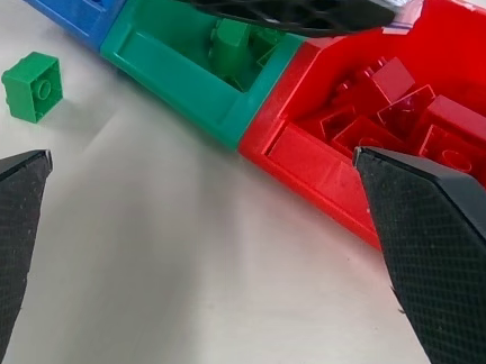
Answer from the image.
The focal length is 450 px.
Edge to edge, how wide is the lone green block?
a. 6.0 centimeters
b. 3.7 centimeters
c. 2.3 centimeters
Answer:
b
